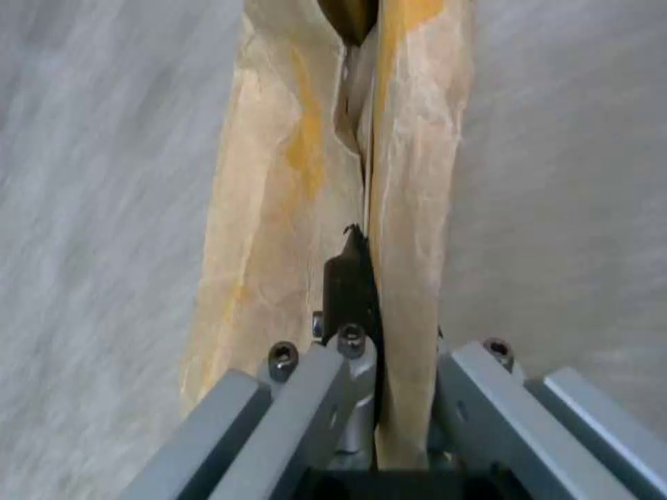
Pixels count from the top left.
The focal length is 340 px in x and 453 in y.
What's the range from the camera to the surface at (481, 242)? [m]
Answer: roughly 0.200 meters
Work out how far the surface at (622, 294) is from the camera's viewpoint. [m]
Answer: roughly 0.181 meters
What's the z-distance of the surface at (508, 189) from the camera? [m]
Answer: roughly 0.202 meters
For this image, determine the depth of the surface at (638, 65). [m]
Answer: roughly 0.200 meters
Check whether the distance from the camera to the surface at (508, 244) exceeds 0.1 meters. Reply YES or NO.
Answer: YES
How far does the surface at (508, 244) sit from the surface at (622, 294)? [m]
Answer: roughly 0.059 meters
